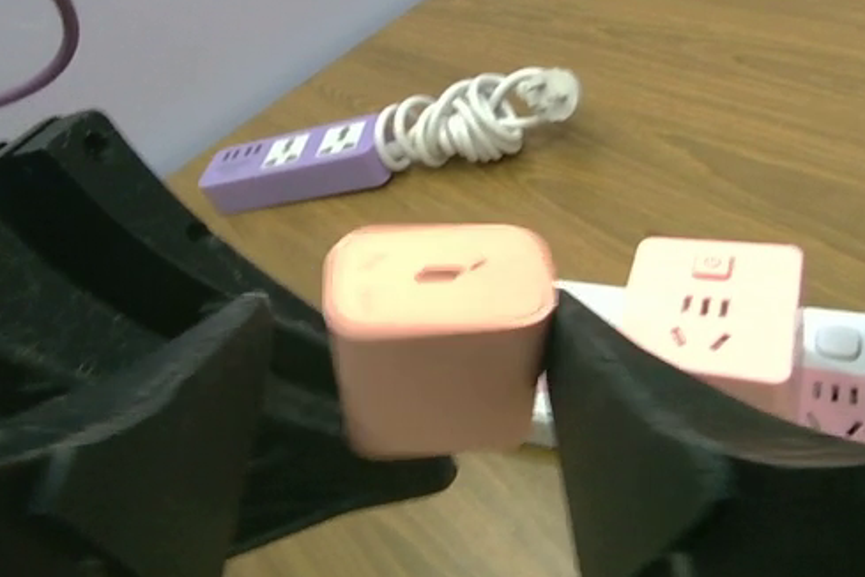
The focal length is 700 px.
Query: Relative to the TCP, is the white power strip at (842, 338) off to the right?
Result: yes
Query: How far ahead of the fingertips is the small pink plug at (713, 307), measured along the gripper's pointing direction, in cm? Roughly is fine. Don't use digits.
Result: five centimetres
Query: What's the approach distance from the fingertips to the white power strip at (842, 338), in cm? Roughly is fine. Don't use digits.
Result: six centimetres
Query: The small pink plug at (713, 307) sideways from the fingers: how far, in cm? Roughly is fine. Don't use digits.
Result: ten centimetres to the right
